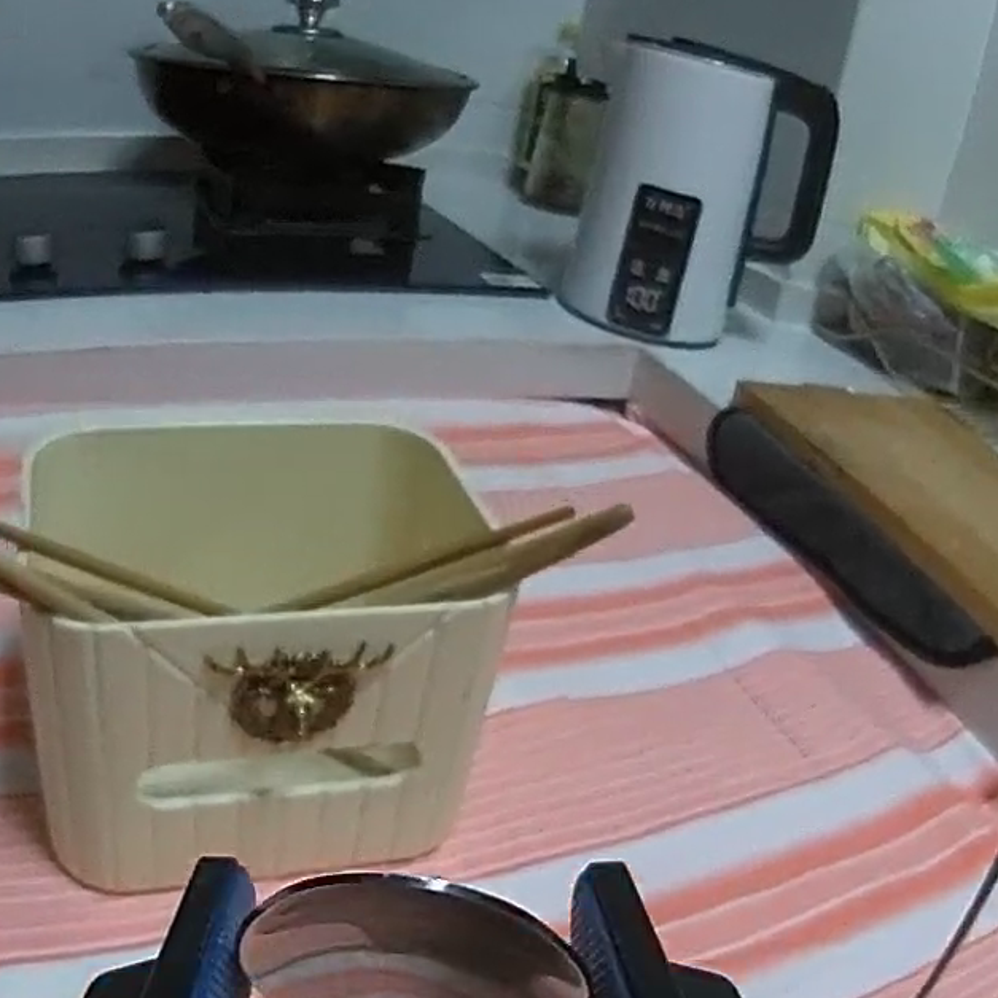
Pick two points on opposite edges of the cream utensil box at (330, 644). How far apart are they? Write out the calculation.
Actual size: about 15.2 cm
Edge pixels: (24, 665), (505, 633)
Size in pixels = sqrt((505 - 24)^2 + (665 - 633)^2) = 482 px
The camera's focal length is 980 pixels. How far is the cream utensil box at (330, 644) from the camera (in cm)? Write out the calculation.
Depth = focal length * actual size / size in pixels = 980 * 15.2 / 482 = 30.9 cm
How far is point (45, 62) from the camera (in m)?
0.933
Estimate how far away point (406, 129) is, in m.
0.780
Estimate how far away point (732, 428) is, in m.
0.639
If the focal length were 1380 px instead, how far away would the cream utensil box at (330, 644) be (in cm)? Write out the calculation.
Depth = focal length * actual size / size in pixels = 1380 * 15.2 / 482 = 43.5 cm
